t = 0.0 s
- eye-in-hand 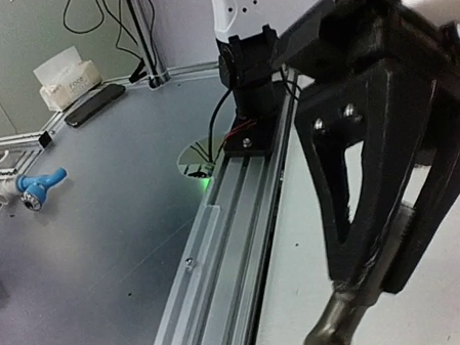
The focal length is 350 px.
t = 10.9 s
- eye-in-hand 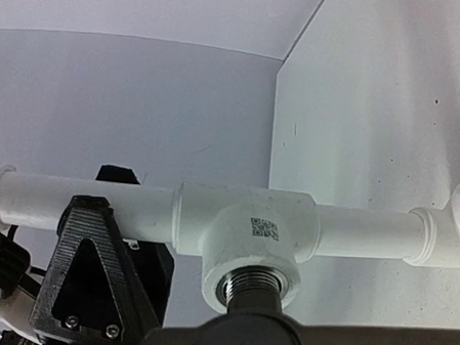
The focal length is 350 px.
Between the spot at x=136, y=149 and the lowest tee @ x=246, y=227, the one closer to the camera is the lowest tee @ x=246, y=227.
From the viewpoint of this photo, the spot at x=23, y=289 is 179 millimetres away.
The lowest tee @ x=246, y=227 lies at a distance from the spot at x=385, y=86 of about 253 millimetres.
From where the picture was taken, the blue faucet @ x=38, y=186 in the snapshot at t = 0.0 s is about 541 millimetres away.
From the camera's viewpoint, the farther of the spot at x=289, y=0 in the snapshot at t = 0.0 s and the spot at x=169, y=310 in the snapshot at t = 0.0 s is the spot at x=289, y=0 in the snapshot at t = 0.0 s.
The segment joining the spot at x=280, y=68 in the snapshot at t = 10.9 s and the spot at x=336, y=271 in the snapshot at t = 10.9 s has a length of 524 millimetres.
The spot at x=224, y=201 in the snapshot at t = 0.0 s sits 446 millimetres from the camera.
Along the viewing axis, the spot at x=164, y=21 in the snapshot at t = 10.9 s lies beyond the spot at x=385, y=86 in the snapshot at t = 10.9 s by 403 millimetres.
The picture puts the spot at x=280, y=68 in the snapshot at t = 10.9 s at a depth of 762 millimetres.
